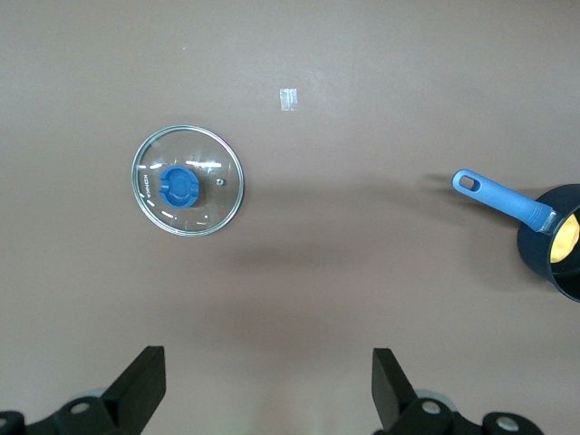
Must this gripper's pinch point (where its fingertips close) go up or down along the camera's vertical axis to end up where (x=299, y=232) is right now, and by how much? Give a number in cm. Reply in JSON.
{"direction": "up", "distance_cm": 4.5}

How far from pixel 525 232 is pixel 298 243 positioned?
0.348 m

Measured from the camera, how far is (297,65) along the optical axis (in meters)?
0.499

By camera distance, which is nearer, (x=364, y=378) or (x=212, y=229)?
(x=212, y=229)

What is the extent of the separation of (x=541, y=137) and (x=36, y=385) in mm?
959

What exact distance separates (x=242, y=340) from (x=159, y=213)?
0.260m

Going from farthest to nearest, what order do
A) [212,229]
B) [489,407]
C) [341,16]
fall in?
[489,407]
[212,229]
[341,16]

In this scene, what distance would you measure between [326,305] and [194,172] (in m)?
0.307

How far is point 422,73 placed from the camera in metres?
0.499

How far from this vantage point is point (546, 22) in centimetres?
48.1

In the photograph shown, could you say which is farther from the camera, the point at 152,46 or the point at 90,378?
the point at 90,378

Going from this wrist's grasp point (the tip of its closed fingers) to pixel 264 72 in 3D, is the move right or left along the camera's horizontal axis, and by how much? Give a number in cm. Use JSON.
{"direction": "left", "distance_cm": 3.1}

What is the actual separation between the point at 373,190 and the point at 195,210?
0.281 m

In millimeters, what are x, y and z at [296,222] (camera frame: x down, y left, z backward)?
(2, -6, -559)

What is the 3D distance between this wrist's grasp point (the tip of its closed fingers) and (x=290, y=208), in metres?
0.398

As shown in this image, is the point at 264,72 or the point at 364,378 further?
the point at 364,378

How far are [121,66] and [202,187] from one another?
20.5 cm

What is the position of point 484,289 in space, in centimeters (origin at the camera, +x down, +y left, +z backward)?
(11.4, -32.1, -58.5)

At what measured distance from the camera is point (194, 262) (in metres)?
0.579

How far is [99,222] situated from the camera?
56.3cm

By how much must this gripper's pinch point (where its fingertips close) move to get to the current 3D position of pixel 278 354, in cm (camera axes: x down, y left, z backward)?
(17.4, 1.5, -45.8)

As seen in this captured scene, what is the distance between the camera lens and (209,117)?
519mm

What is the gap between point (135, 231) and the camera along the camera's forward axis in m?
0.566

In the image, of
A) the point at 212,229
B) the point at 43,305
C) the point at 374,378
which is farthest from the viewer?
the point at 43,305

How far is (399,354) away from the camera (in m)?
0.619

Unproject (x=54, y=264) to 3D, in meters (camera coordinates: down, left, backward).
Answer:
(0.072, 0.399, -0.583)

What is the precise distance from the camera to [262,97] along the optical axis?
51.1cm
